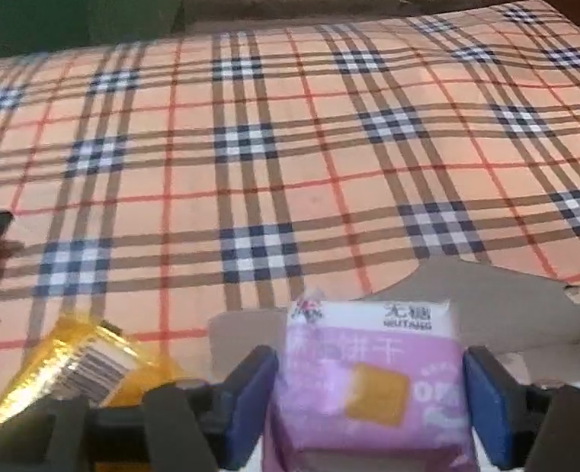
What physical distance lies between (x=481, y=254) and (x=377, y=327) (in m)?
0.16

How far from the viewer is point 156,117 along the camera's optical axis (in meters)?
0.38

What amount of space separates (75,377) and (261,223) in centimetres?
14.7

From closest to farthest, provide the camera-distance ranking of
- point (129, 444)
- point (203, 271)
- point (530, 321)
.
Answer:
point (129, 444) < point (530, 321) < point (203, 271)

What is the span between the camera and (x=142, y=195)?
32.2 cm

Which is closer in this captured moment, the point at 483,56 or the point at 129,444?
the point at 129,444

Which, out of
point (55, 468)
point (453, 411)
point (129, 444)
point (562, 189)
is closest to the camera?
point (55, 468)

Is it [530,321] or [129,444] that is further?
[530,321]

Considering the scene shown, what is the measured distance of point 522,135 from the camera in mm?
365

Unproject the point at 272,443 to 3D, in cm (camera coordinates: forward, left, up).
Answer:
(12.9, 0.5, -4.9)

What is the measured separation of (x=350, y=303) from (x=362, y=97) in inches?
10.91

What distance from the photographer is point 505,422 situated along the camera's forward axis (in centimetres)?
9.7

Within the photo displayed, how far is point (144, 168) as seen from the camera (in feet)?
1.12

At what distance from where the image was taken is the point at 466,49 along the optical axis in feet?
1.49

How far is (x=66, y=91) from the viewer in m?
0.41

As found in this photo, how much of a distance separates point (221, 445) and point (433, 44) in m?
0.44

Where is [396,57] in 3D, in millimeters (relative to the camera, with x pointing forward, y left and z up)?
(441, -84, 145)

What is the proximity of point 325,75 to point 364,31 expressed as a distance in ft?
0.34

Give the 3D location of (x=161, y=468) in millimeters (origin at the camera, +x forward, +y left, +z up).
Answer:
(76, 19, -33)

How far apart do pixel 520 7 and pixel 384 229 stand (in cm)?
40.0

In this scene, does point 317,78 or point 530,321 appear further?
point 317,78

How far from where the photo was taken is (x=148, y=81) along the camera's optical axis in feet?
1.37

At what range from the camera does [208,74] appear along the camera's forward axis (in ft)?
1.38
